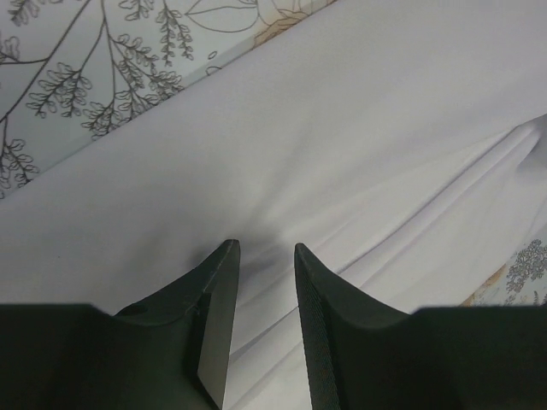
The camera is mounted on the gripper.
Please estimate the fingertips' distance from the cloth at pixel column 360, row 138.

Approx. 6.9 centimeters.

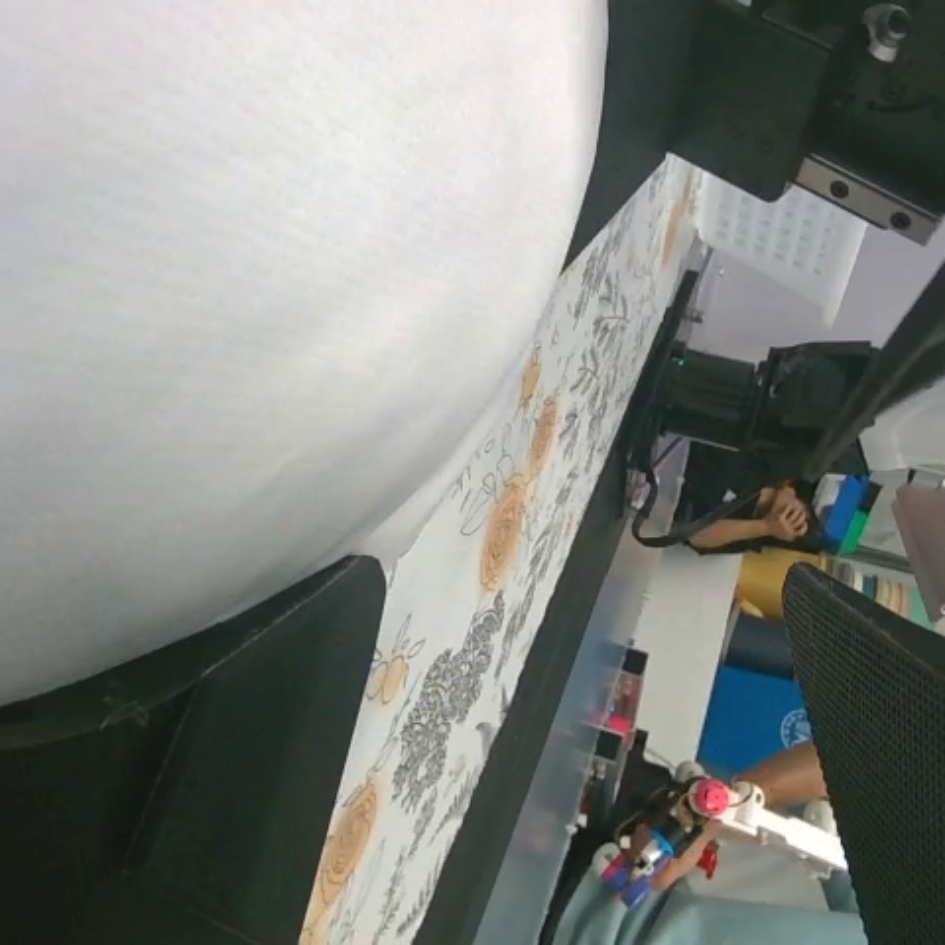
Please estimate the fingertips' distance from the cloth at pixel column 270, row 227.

Approx. 9.3 centimeters.

